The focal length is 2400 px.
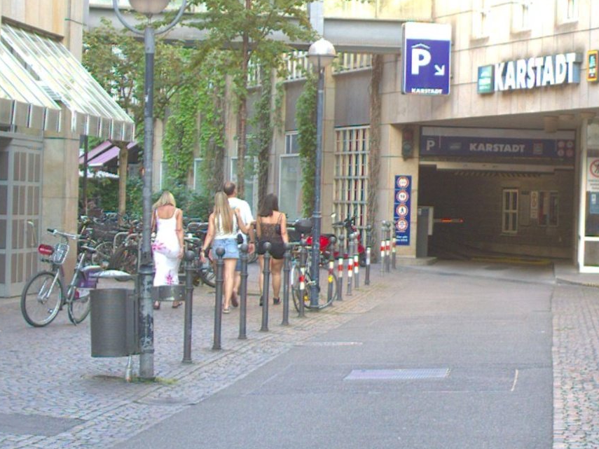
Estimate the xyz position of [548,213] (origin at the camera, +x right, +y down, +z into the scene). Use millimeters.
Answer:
(6284, -274, 60673)

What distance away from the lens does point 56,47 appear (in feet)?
111

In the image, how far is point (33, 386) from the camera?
19.6m

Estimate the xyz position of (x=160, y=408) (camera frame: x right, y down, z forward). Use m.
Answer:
(-1.07, 1.40, 18.47)

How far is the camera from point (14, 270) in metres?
32.2

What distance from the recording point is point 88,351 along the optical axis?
23.6 metres

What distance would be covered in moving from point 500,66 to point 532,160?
20.7ft

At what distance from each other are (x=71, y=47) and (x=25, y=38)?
7.61 feet

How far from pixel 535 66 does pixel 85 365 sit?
26.5 metres

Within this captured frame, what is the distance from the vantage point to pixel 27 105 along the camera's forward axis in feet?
92.4

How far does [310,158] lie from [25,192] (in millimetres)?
30172

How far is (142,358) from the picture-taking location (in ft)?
67.9

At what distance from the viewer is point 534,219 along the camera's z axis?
6197 cm

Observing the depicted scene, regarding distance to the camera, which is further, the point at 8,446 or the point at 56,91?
the point at 56,91

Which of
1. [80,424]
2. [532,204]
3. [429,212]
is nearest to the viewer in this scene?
[80,424]

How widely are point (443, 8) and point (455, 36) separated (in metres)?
2.32

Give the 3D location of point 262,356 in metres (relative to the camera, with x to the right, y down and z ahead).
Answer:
(-0.38, 1.33, 24.35)

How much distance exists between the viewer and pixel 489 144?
55456 mm

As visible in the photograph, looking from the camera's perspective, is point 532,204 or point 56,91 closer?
point 56,91

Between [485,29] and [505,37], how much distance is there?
1.06 meters

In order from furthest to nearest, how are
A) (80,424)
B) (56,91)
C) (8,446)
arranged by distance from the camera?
(56,91) > (80,424) > (8,446)

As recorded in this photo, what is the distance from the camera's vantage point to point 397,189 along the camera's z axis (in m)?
56.0
